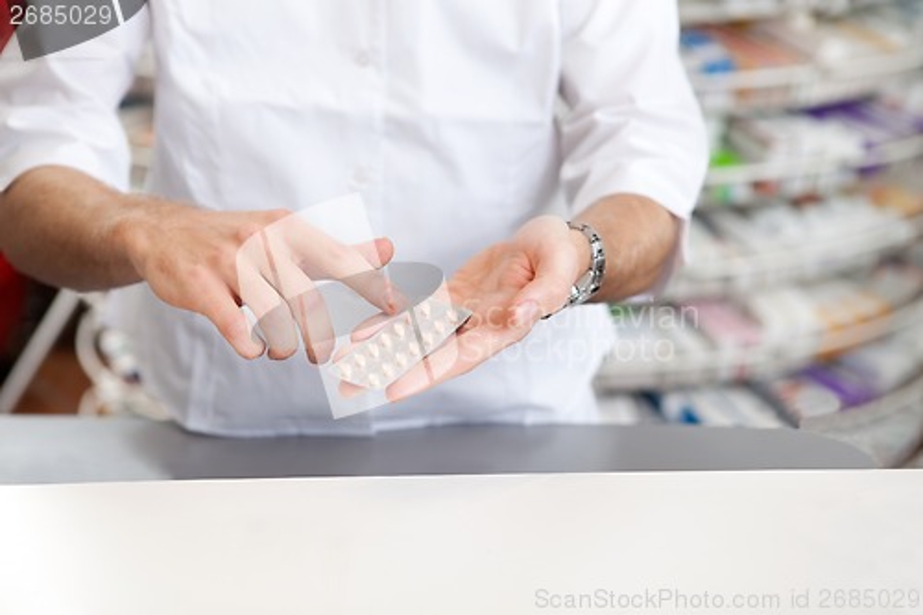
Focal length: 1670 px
### Between the point at (626,85) and the silver wristwatch located at (593,270), how far is it?
Approximately 0.20 m.

### So how far away from us is the point at (617,144) in this picture?
The camera is 1.31 m from the point at (617,144).

### At what distance from the camera does the silver wristwatch appear?
Roughly 1.20 m.

